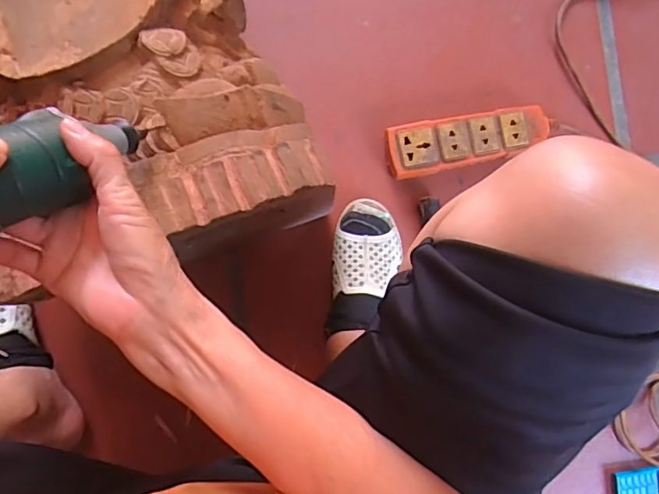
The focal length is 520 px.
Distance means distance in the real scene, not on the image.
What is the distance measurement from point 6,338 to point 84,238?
0.942 feet

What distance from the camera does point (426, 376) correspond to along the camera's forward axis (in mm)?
271

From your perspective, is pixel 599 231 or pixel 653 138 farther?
pixel 653 138

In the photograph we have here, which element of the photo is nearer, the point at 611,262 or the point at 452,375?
the point at 611,262

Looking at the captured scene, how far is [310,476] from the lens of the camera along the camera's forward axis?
1.019ft

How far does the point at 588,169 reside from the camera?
0.735ft

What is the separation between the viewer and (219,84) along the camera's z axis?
438mm

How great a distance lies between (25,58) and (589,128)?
2.013 ft

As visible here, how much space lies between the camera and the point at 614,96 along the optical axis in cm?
66.7

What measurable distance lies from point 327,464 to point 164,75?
317 mm

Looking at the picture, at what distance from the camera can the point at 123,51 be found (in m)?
0.434

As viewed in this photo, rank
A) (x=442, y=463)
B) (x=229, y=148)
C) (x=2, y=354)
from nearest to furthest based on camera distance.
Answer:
(x=442, y=463)
(x=229, y=148)
(x=2, y=354)

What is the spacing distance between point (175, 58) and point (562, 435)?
38.7cm

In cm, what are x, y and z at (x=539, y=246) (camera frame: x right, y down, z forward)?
(9.5, 0.0, 22.7)

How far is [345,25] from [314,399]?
1.614ft

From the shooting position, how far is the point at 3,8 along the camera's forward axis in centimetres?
44.8

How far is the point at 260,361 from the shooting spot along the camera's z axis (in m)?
0.329

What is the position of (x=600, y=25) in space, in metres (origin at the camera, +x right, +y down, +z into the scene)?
(0.363, -0.297, 0.664)

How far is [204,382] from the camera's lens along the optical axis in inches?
12.73

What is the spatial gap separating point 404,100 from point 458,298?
450 mm

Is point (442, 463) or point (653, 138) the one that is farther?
point (653, 138)

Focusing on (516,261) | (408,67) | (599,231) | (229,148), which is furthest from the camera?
(408,67)

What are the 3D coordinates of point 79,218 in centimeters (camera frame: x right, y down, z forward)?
(-15.8, -1.8, 34.8)
